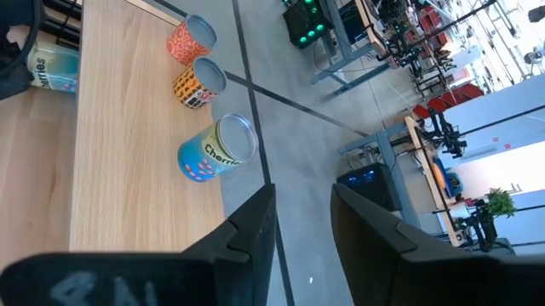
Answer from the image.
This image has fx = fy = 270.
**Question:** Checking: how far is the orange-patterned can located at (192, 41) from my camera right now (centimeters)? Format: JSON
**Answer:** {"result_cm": 42.7}

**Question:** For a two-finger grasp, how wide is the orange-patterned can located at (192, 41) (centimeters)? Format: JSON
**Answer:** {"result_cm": 8.1}

